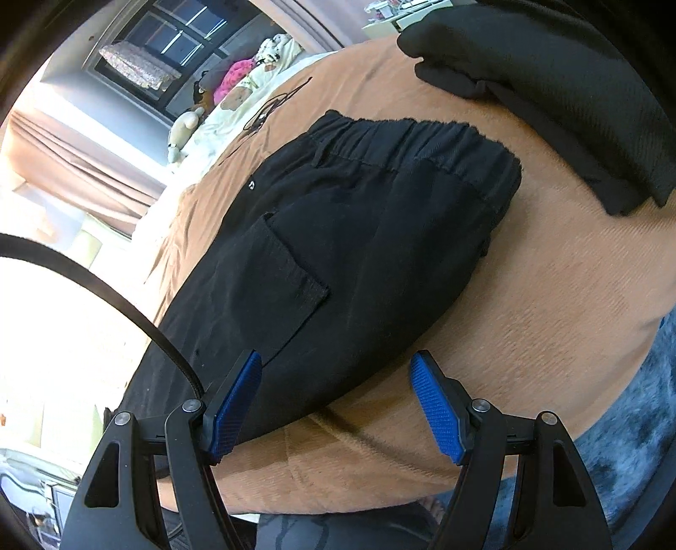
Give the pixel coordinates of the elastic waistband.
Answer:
[423, 144]

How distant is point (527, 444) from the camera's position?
5.7 cm

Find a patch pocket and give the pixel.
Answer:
(271, 279)

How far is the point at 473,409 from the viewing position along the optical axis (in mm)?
72

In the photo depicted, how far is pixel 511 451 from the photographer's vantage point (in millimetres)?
59
